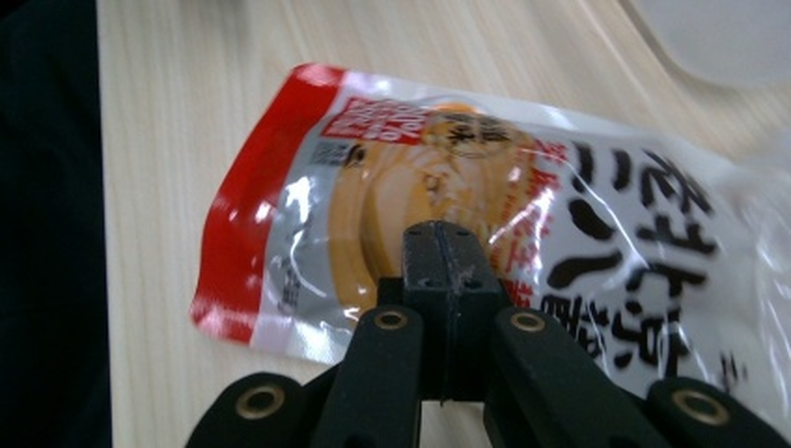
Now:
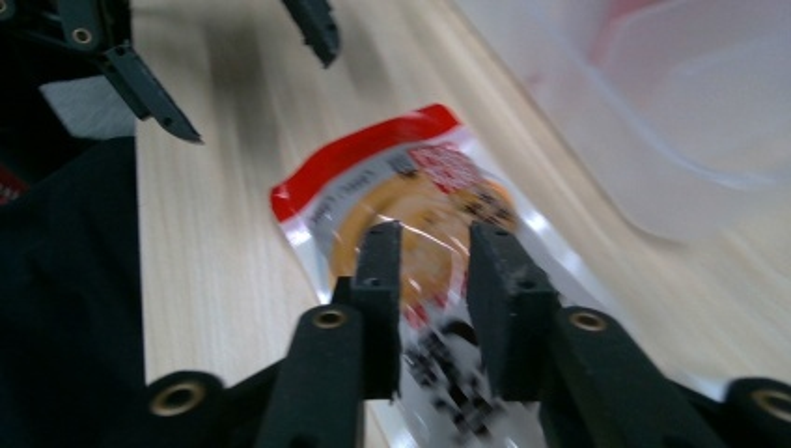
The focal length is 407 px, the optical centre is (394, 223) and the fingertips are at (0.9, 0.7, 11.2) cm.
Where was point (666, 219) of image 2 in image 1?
[722, 65]
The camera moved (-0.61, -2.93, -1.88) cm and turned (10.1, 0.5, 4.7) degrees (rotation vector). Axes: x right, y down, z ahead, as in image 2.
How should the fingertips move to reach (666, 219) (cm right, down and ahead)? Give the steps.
Same point in image 1: (722, 65)
Lens distortion: small
Corrected for the turn = (722, 65) rotated by (-10.1, -0.5, -4.7) degrees = (688, 120)
Parallax in y = 120 − 219 = -99 px
Pixels from centre = 120 − 223 = -103 px
Depth = (focal length × move down − pixels from centre × move ahead) / parallax = (407 × (-2.93) − (-103) × (-1.88)) / (-99) = (-1192.51 − 193.64) / (-99) = -1386.15 / (-99) = 14.0 cm
Right of the camera = (x − centre x) × depth / focal length = (666 − 394) × 14.0 / 407 = 9.4 cm
Down from the camera = (y − centre y) × depth / focal length = (219 − 223) × 14.0 / 407 = -0.1 cm
Offset = (right, down, depth) − fingertips = (9.4, -0.1, 14.0) − (0.9, 0.7, 11.2) = (8.5, -0.8, 2.8) cm
Is that point where the fingertips would close? no
